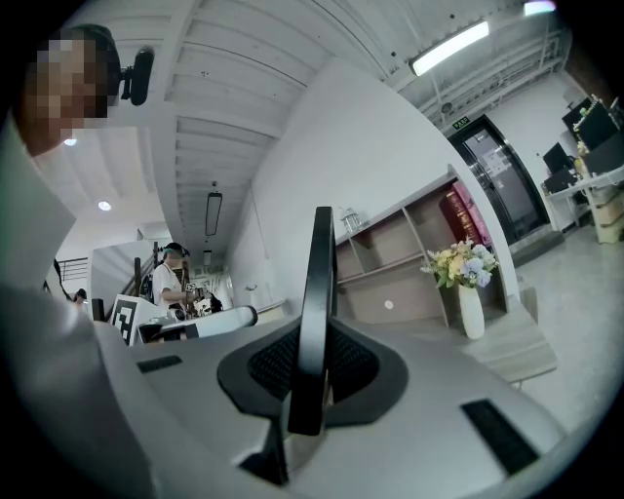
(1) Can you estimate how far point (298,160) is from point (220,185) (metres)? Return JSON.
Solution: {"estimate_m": 1.55}
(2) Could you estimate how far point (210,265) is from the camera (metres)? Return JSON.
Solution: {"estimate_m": 4.64}
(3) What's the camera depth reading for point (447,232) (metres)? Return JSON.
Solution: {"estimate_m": 0.53}
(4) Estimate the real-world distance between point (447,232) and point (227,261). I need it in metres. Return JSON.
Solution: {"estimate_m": 4.78}
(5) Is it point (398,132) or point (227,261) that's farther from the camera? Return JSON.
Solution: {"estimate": "point (227,261)"}
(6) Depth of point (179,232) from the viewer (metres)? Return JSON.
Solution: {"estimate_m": 2.41}
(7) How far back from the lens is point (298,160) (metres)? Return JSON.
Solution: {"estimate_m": 1.24}
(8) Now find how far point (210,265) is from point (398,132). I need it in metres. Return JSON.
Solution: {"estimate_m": 6.01}
